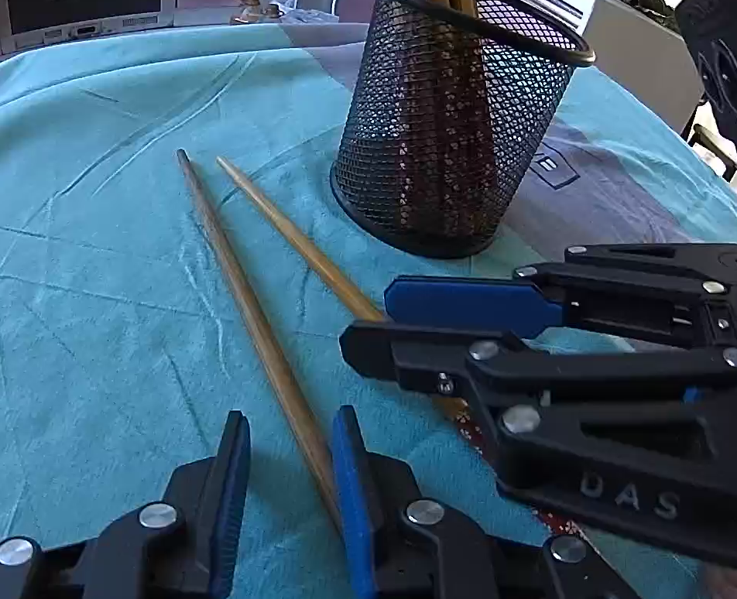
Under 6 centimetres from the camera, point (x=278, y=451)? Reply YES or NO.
NO

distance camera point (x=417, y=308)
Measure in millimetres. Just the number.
154

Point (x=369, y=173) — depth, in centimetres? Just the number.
17.9

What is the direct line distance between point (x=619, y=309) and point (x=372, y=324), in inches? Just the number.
2.9

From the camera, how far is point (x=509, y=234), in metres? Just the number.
0.213

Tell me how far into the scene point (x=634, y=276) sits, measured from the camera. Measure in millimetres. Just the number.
126

